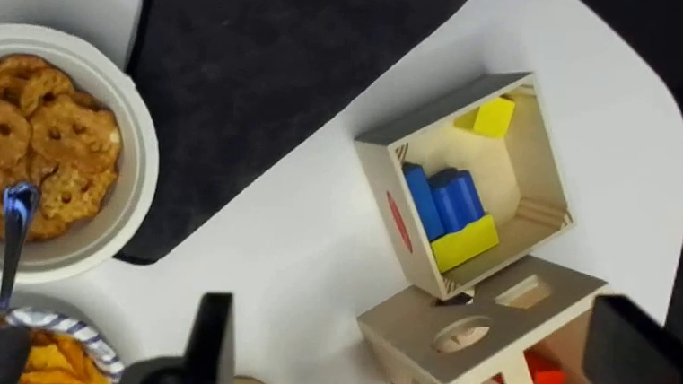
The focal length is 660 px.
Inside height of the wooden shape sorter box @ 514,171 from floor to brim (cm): 5.8
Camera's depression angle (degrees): 66
